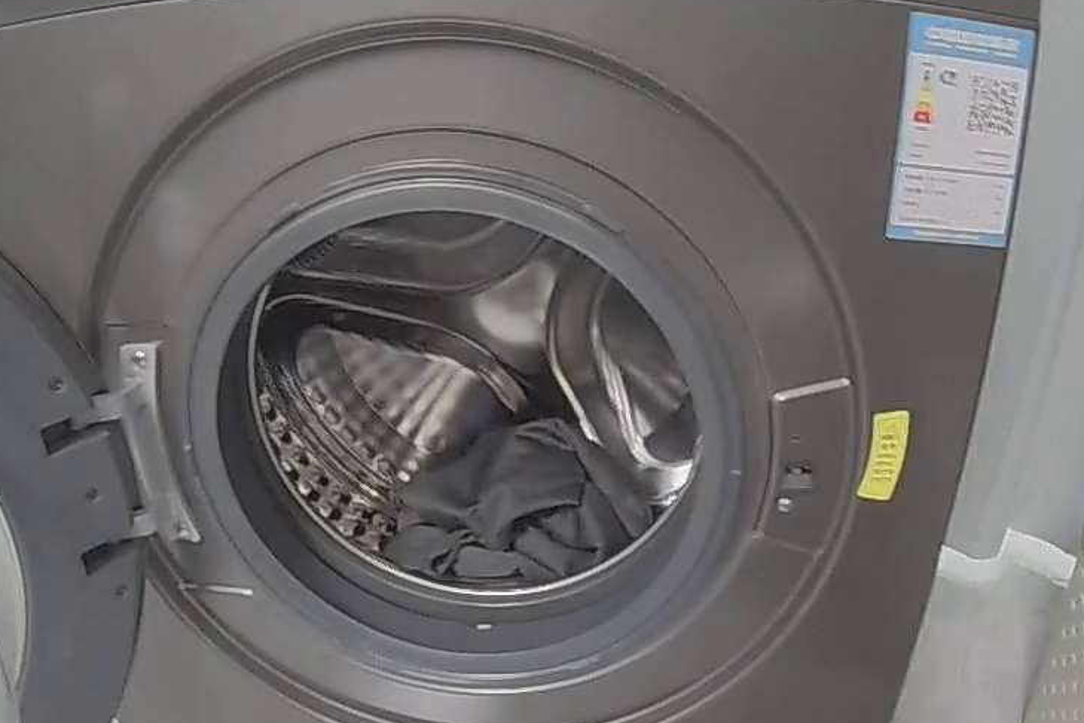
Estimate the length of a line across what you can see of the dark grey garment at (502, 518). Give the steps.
Real size ≈ 18.8 cm
Edge pixels: (405, 567), (618, 461)
Size in pixels = sqrt((618 - 405)^2 + (567 - 461)^2) = 238 px
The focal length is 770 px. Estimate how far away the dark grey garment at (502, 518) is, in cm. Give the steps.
Distance = focal length * real size / size in pixels = 770 * 18.8 / 238 = 60.8 cm
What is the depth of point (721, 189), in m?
0.370
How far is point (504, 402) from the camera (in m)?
0.725
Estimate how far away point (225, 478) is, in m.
0.438
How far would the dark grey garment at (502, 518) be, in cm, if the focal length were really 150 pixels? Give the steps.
Distance = focal length * real size / size in pixels = 150 * 18.8 / 238 = 11.8 cm
